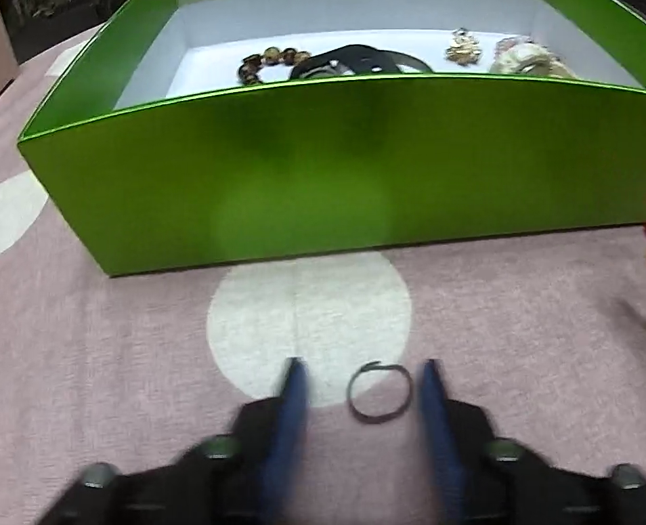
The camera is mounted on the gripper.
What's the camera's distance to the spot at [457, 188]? 13.1 cm.
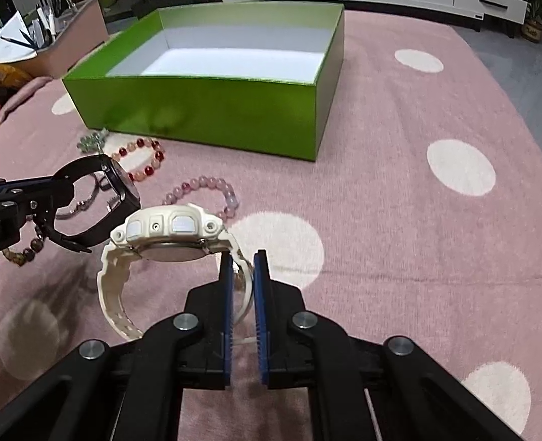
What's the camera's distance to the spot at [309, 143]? 23.9 cm.
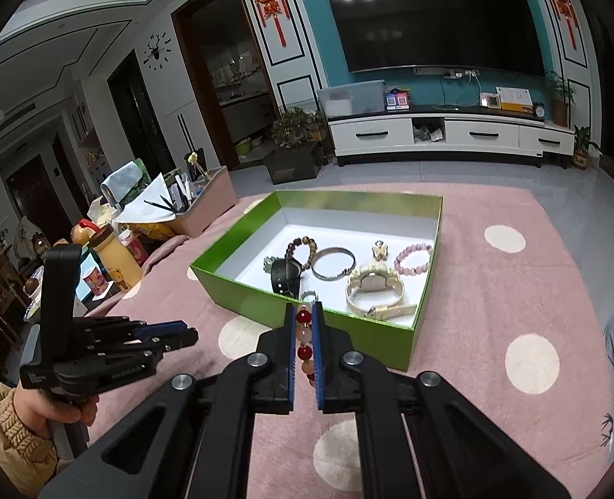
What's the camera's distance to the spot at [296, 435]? 17.7 cm.
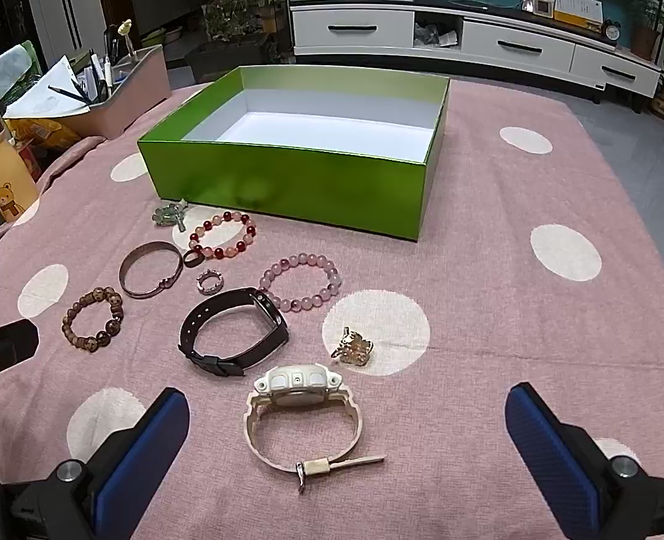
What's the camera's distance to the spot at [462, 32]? 149.8 cm.
